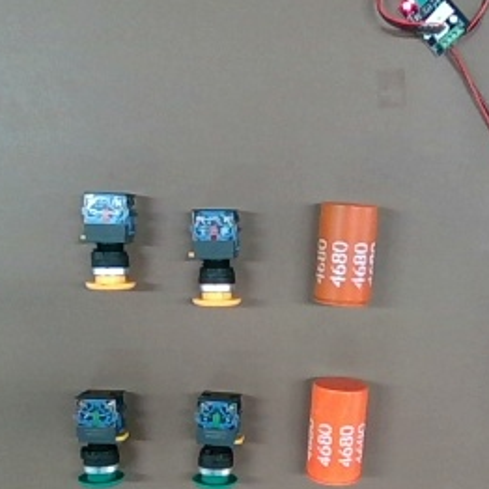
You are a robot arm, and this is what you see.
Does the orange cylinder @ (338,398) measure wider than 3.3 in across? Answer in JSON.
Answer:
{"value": false}
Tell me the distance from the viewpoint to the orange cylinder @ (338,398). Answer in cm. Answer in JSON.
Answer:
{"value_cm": 57.9}
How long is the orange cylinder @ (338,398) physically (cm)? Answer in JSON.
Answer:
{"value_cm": 8.8}
